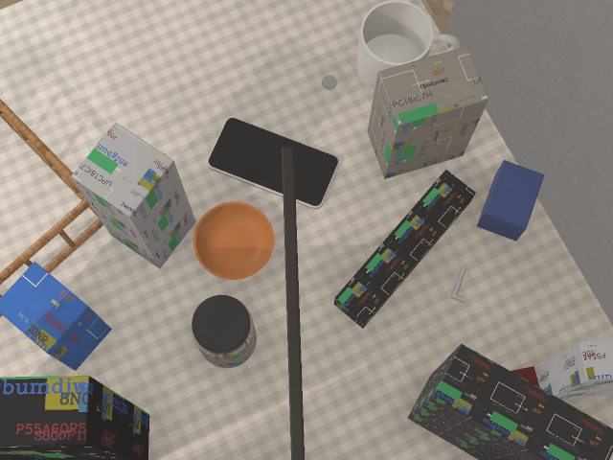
Comparing the mug at (396, 38) with the box at (53, 316), the object at greater depth is the mug.
The depth at the bowl at (234, 241) is 108.6 centimetres.
Measured from the camera, the closer of the point at (20, 416) and the point at (19, 128) is the point at (20, 416).
The 3D distance between the box at (53, 316) and the mug at (396, 38) comes to 54.4 centimetres.
